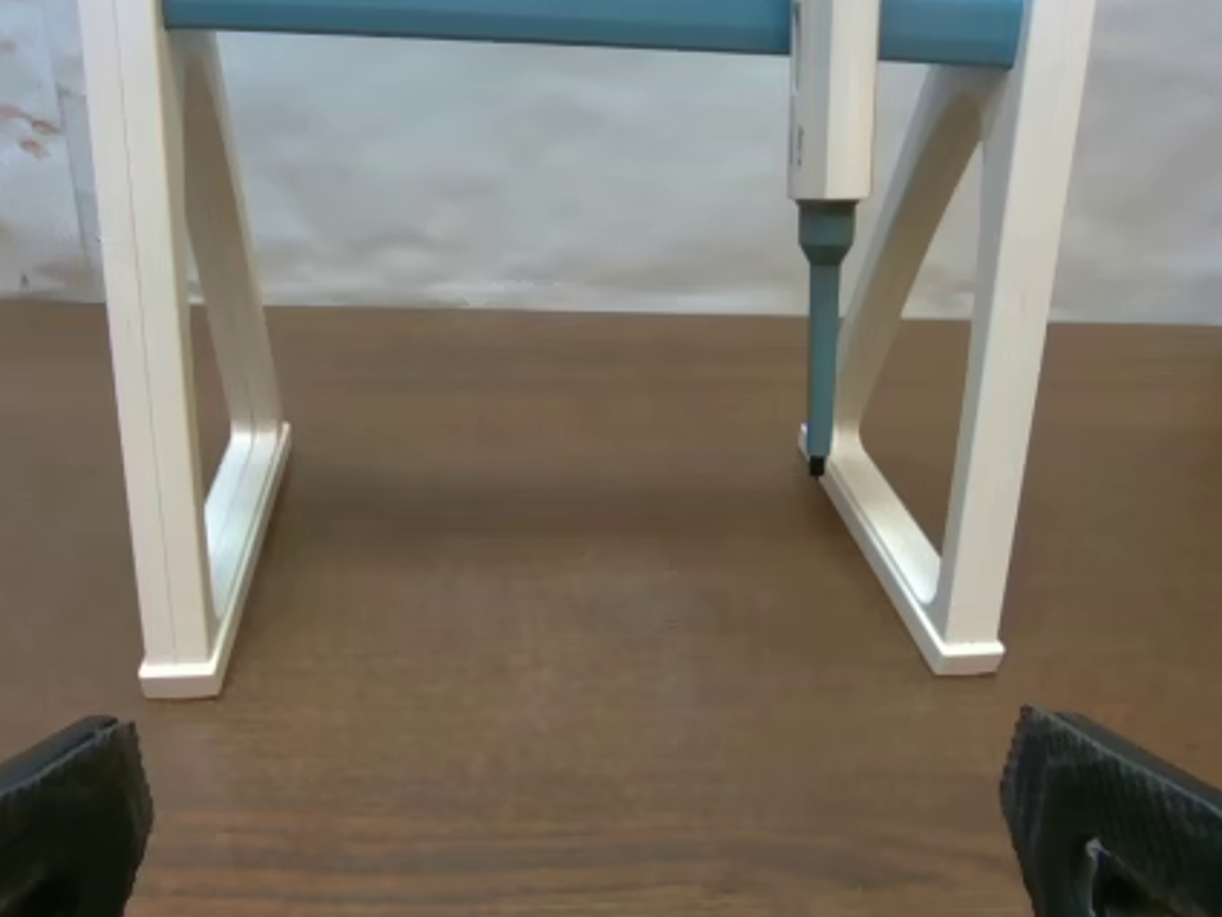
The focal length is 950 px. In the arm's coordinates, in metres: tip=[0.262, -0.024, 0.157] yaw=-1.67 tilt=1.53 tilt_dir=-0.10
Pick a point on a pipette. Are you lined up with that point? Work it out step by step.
Pipette: pixel (822, 85)
Going straight down, the gripper lands: below the image
Offset right in the image ≈ 0.065 m
Offset up in the image ≈ 0.218 m
Image right, in the arm's axes = (cos(yaw), sin(yaw)) = (cos(-1.67), sin(-1.67)) = (-0.099, -0.995)
Image up, in the arm's axes = (-sin(yaw), cos(yaw)) = (0.995, -0.099)
Move = offset right × image right + offset up × image up = 0.065 × (-0.099, -0.995) + 0.218 × (0.995, -0.099) = (0.210, -0.086) m
Goal = tip + move = (0.262, -0.024) + (0.210, -0.086) = (0.472, -0.110) m
Distance to move = √(0.210² + (-0.086)²) = 0.227 m
Lined up (within 0.02 m)? 0.227 ≥ 0.02, so no
